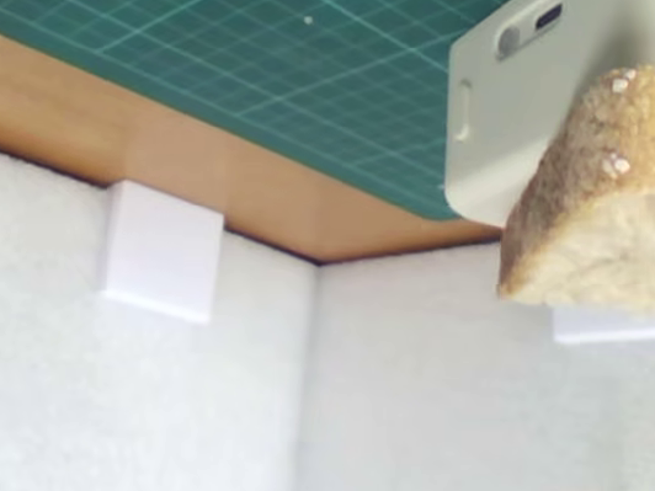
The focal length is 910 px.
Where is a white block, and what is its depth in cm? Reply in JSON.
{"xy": [163, 230], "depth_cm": 55.0}
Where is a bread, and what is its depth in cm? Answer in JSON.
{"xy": [606, 222], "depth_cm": 24.4}
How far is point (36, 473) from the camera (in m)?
0.478
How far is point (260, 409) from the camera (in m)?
0.583
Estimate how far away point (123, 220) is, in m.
0.536
